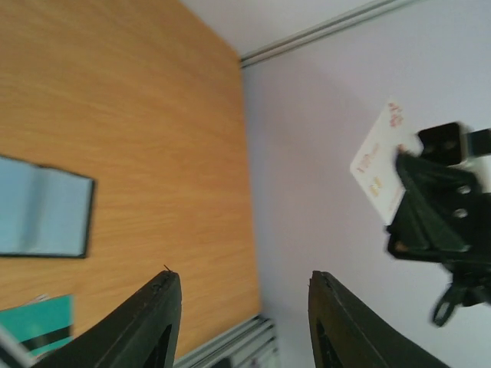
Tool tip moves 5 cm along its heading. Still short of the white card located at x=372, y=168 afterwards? yep
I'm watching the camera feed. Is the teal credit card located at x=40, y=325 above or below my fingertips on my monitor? below
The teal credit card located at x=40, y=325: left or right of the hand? left
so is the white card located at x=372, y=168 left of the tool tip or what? nope
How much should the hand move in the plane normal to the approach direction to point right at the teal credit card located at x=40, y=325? left 22.4 cm, then down 21.0 cm
